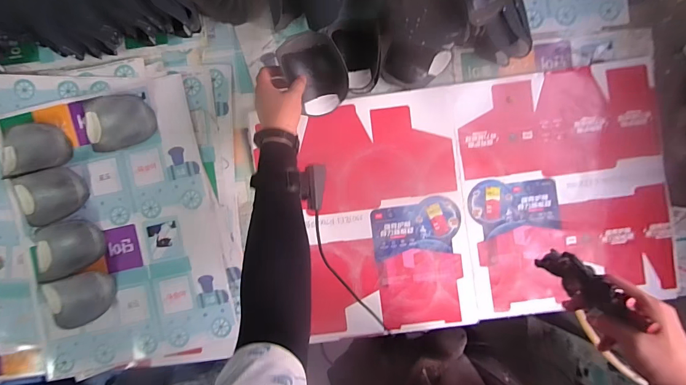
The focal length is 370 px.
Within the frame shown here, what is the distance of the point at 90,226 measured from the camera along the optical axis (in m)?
0.722

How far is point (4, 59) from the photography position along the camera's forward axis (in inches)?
28.06

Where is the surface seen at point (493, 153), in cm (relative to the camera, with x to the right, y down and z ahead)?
(30.1, -7.9, 74.4)

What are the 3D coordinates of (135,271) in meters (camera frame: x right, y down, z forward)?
(-0.422, 0.159, 0.737)

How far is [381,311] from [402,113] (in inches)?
15.50

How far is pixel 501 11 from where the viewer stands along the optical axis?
0.633 metres

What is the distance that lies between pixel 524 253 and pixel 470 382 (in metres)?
0.289

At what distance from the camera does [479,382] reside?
0.583m

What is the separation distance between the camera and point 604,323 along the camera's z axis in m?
0.443

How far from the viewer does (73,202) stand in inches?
28.53

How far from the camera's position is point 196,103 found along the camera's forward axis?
0.726m

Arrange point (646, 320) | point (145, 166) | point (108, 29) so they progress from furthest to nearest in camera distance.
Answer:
1. point (145, 166)
2. point (108, 29)
3. point (646, 320)

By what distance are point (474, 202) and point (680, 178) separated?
1.403 feet

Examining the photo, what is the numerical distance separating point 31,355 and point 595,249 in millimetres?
1185

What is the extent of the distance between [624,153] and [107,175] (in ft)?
3.426

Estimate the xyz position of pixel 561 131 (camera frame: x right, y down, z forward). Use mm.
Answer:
(439, -123, 752)

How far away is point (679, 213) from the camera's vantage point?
0.759 meters

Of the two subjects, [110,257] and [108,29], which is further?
[110,257]

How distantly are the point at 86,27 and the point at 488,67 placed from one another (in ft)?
2.475

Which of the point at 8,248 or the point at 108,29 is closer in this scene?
the point at 108,29

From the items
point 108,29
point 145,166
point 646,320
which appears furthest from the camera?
point 145,166

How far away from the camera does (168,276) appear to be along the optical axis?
0.733m
